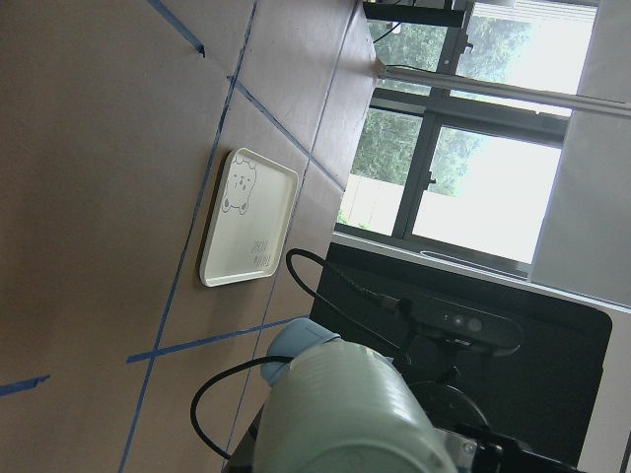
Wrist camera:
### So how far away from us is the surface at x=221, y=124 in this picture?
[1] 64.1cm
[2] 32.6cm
1

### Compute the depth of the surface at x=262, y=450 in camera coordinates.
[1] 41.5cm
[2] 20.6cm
2

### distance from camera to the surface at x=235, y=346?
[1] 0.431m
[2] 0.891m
2

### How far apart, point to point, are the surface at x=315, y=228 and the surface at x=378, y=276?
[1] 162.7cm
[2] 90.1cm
2

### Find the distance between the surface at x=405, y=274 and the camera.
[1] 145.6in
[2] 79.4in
2

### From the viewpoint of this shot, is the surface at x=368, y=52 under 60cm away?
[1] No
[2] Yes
1

